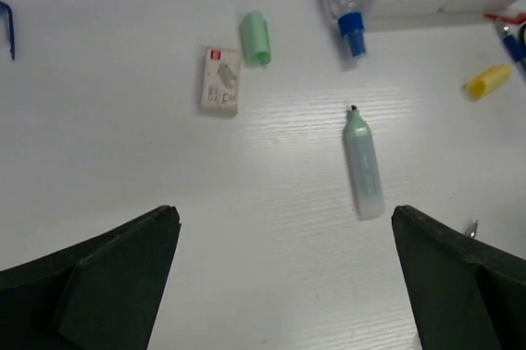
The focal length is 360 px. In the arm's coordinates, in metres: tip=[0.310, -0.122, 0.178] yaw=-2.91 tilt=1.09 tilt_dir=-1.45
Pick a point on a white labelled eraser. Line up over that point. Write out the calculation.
White labelled eraser: at (223, 61)
Where the gripper would land: (252, 228)
Gap right in the picture ≈ -0.030 m
Gap up in the picture ≈ 0.140 m
Picture right, in the arm's axes = (cos(yaw), sin(yaw)) = (cos(-2.91), sin(-2.91)) = (-0.973, -0.230)
Picture up, in the arm's axes = (-sin(yaw), cos(yaw)) = (0.230, -0.973)
Move = gap right × picture right + gap up × picture up = -0.030 × (-0.973, -0.230) + 0.140 × (0.230, -0.973) = (0.061, -0.129) m
Goal = tip + move = (0.310, -0.122) + (0.061, -0.129) = (0.371, -0.251) m
Length of the move = √(0.061² + (-0.129)²) = 0.143 m
Already lined up (within 0.02 m)? 0.143 ≥ 0.02, so no
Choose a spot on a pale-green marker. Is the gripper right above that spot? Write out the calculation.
Pale-green marker: at (363, 167)
Where the gripper would land: (252, 228)
Gap right in the picture ≈ 0.097 m
Gap up in the picture ≈ 0.055 m
Picture right, in the arm's axes = (cos(yaw), sin(yaw)) = (cos(-2.91), sin(-2.91)) = (-0.973, -0.230)
Picture up, in the arm's axes = (-sin(yaw), cos(yaw)) = (0.230, -0.973)
Move = gap right × picture right + gap up × picture up = 0.097 × (-0.973, -0.230) + 0.055 × (0.230, -0.973) = (-0.082, -0.076) m
Goal = tip + move = (0.310, -0.122) + (-0.082, -0.076) = (0.228, -0.198) m
Length of the move = √((-0.082)² + (-0.076)²) = 0.112 m
Lined up (within 0.02 m)? 0.112 ≥ 0.02, so no
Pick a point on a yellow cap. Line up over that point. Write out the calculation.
Yellow cap: at (496, 75)
Where the gripper would land: (252, 228)
Gap right in the picture ≈ 0.238 m
Gap up in the picture ≈ 0.152 m
Picture right, in the arm's axes = (cos(yaw), sin(yaw)) = (cos(-2.91), sin(-2.91)) = (-0.973, -0.230)
Picture up, in the arm's axes = (-sin(yaw), cos(yaw)) = (0.230, -0.973)
Move = gap right × picture right + gap up × picture up = 0.238 × (-0.973, -0.230) + 0.152 × (0.230, -0.973) = (-0.197, -0.203) m
Goal = tip + move = (0.310, -0.122) + (-0.197, -0.203) = (0.113, -0.325) m
Length of the move = √((-0.197)² + (-0.203)²) = 0.283 m
Already lined up (within 0.02 m)? 0.283 ≥ 0.02, so no
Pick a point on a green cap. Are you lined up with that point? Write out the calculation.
Green cap: at (254, 24)
Where the gripper would land: (252, 228)
Gap right in the picture ≈ -0.005 m
Gap up in the picture ≈ 0.175 m
Picture right, in the arm's axes = (cos(yaw), sin(yaw)) = (cos(-2.91), sin(-2.91)) = (-0.973, -0.230)
Picture up, in the arm's axes = (-sin(yaw), cos(yaw)) = (0.230, -0.973)
Move = gap right × picture right + gap up × picture up = -0.005 × (-0.973, -0.230) + 0.175 × (0.230, -0.973) = (0.045, -0.169) m
Goal = tip + move = (0.310, -0.122) + (0.045, -0.169) = (0.355, -0.291) m
Length of the move = √(0.045² + (-0.169)²) = 0.175 m
Lined up (within 0.02 m)? 0.175 ≥ 0.02, so no
